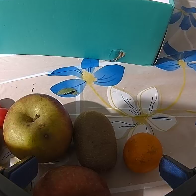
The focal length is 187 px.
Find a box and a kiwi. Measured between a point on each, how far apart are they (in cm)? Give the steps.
Box: pixel (70, 25), depth ≈ 21.1 cm
Kiwi: pixel (95, 141), depth ≈ 18.1 cm
Gap in the image plane ≈ 14.0 cm
Depth gap = 21.1 - 18.1 = 3.0 cm
Distance = √(gap in the image plane² + depth gap²) = √(14.0² + 3.0²) = 14.3 cm
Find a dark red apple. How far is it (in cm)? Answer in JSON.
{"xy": [73, 188], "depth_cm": 14.1}
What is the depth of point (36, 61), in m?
0.265
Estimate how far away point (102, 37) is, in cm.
22.5
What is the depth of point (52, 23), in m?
0.212
